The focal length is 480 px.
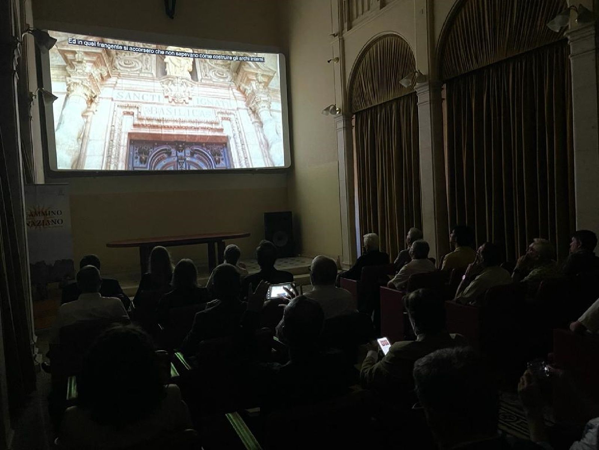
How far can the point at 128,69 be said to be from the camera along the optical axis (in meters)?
8.80

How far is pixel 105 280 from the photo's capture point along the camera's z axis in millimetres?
4102

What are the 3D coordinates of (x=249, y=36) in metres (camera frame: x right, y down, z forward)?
(-1.07, -4.01, 10.13)

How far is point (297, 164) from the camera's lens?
10.2 m

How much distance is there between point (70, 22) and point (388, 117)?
5908 mm

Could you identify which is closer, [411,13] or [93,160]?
[411,13]

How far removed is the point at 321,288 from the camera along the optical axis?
3045 mm

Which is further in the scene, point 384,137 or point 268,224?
point 268,224

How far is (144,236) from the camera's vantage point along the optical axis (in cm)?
927

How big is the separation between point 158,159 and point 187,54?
216 cm

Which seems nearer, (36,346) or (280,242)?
(36,346)

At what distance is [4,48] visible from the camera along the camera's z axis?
3926mm

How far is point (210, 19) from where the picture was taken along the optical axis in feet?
32.1

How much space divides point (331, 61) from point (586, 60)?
4.92 m

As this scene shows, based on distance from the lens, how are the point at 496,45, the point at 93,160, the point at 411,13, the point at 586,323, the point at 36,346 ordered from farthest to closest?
the point at 93,160 → the point at 411,13 → the point at 496,45 → the point at 36,346 → the point at 586,323

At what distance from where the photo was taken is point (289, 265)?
8867 millimetres

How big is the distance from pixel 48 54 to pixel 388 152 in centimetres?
597

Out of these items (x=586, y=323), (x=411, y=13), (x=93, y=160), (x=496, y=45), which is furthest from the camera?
(x=93, y=160)

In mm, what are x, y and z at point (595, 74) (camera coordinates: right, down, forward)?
(2788, -1411, 4473)

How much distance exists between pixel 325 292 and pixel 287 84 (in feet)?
26.4

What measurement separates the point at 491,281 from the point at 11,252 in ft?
11.4

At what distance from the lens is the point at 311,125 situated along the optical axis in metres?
9.57

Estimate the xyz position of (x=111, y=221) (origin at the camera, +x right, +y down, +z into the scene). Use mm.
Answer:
(-3569, -67, 9000)
